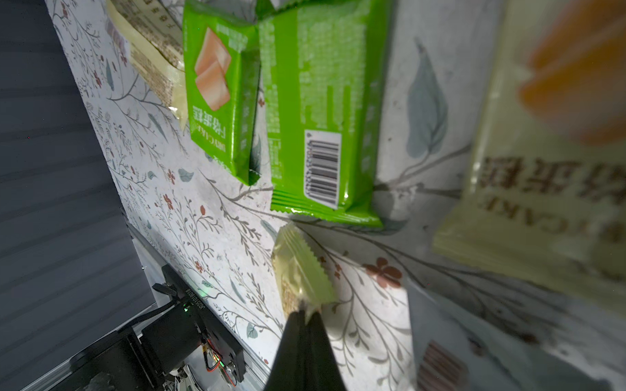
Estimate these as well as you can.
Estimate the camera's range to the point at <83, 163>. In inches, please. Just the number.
15.6

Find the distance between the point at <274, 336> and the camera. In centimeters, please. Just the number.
19.8

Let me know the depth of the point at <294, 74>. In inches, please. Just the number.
3.0

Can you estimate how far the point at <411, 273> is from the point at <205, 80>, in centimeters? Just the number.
12.2

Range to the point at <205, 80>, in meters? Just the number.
0.108

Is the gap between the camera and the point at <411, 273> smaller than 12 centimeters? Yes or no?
Yes

